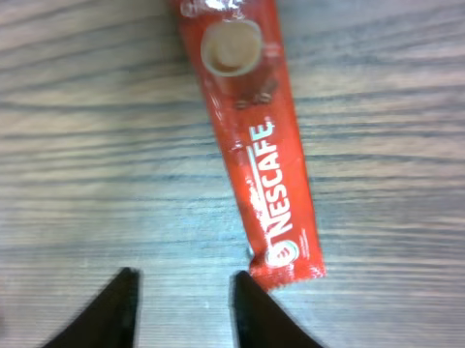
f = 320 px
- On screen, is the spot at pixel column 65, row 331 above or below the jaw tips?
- Below
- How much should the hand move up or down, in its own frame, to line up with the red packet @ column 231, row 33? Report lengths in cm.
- Up by 7.0 centimetres
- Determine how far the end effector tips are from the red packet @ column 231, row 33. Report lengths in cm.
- Approx. 7.9 centimetres
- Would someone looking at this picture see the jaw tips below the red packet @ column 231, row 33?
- Yes
